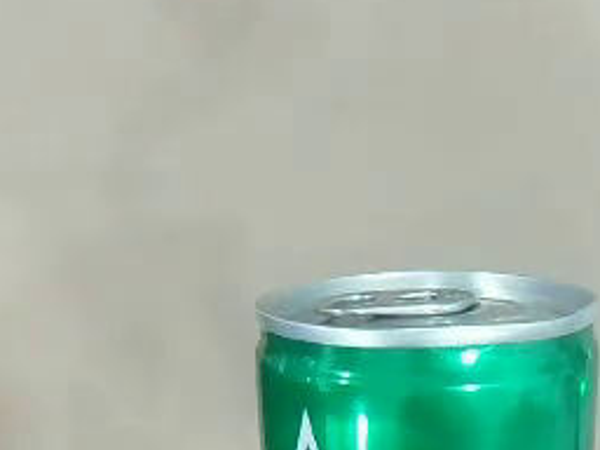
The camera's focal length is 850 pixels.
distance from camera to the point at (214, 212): 16.8 inches
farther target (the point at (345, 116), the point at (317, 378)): the point at (345, 116)
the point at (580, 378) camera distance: 4.3 inches
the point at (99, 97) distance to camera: 17.2 inches
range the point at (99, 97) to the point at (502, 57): 8.0 inches
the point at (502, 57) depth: 15.4 inches
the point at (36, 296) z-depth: 17.8 inches
